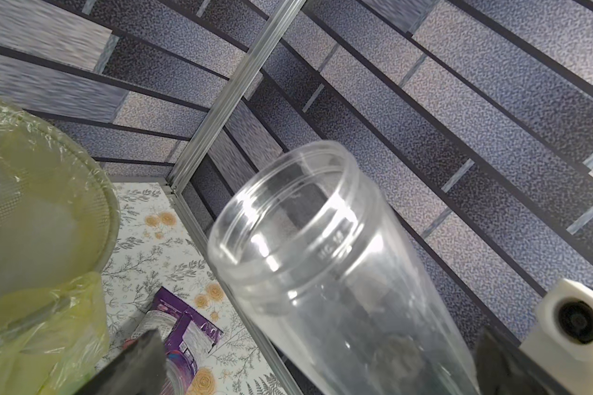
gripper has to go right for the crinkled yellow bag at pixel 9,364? No.
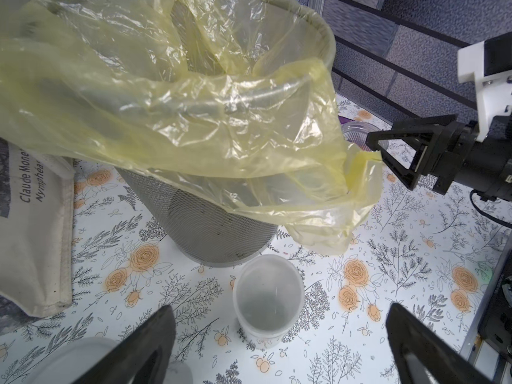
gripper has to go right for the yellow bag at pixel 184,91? No.
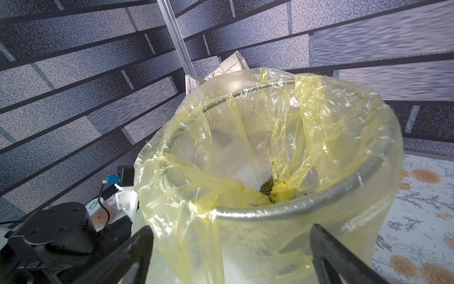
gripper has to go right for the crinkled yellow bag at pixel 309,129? Yes.
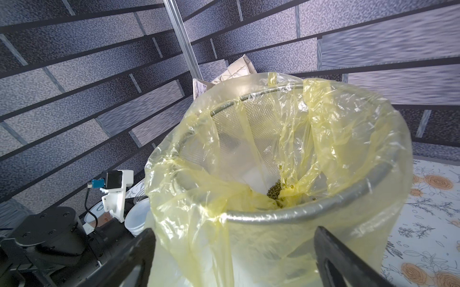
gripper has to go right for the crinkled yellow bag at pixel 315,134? Yes.
